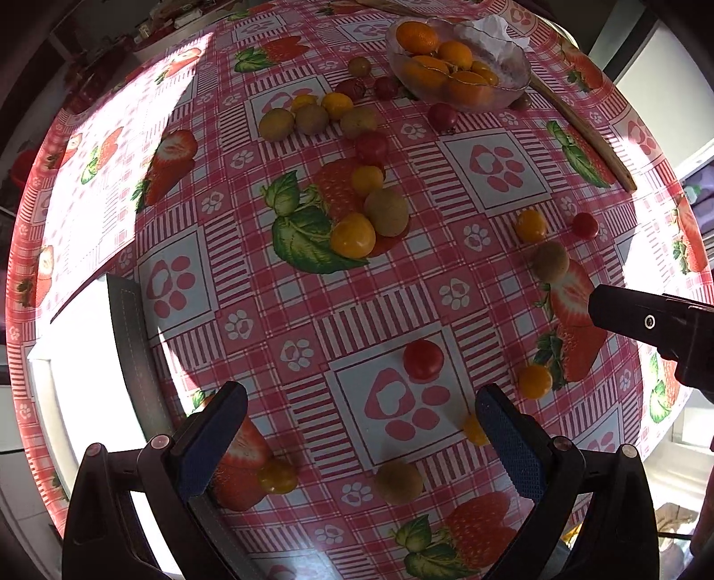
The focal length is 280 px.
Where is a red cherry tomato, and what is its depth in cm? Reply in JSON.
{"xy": [422, 355], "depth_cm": 13.8}
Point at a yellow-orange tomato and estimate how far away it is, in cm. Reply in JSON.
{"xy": [353, 238], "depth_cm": 14.2}
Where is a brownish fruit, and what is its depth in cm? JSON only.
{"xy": [397, 480], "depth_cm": 12.3}
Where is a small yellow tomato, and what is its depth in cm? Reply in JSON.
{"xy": [276, 476], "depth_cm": 13.0}
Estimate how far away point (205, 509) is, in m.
0.132
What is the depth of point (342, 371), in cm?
15.1
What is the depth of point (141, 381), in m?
0.139
